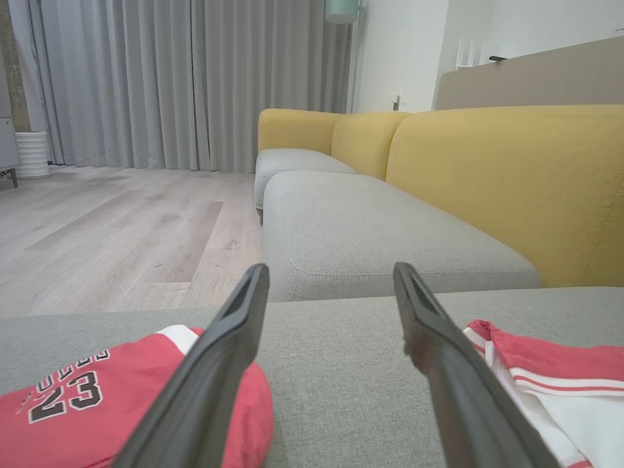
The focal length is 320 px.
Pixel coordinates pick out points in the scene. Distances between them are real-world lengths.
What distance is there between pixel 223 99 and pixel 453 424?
11.958 feet

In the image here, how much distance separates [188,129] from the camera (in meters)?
3.334

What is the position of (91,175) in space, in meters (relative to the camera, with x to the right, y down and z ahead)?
(-1.895, -0.499, 2.808)

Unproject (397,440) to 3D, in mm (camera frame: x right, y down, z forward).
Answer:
(56, 136, 198)

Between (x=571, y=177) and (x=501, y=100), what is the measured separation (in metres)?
0.789

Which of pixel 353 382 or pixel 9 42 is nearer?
pixel 353 382

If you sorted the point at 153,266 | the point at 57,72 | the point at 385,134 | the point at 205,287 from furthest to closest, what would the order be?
the point at 57,72
the point at 385,134
the point at 153,266
the point at 205,287

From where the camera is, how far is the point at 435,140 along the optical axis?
3.841 ft

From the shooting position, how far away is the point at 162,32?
3.045m

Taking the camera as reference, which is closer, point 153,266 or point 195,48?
point 153,266

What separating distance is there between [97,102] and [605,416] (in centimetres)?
394.8

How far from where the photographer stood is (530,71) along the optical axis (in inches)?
43.84

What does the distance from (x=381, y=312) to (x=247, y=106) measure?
3385 millimetres

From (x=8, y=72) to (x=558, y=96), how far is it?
343.1 cm

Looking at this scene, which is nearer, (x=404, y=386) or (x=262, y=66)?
(x=404, y=386)

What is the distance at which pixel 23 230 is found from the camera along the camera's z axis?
5.025ft

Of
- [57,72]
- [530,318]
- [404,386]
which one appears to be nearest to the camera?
[404,386]

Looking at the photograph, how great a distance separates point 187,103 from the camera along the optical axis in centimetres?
326.0

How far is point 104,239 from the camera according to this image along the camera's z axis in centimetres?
149.1

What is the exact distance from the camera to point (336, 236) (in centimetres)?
65.3

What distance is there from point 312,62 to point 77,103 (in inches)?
90.56

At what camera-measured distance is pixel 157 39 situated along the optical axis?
10.015 feet

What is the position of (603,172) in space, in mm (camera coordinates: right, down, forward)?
(561, -120, 570)
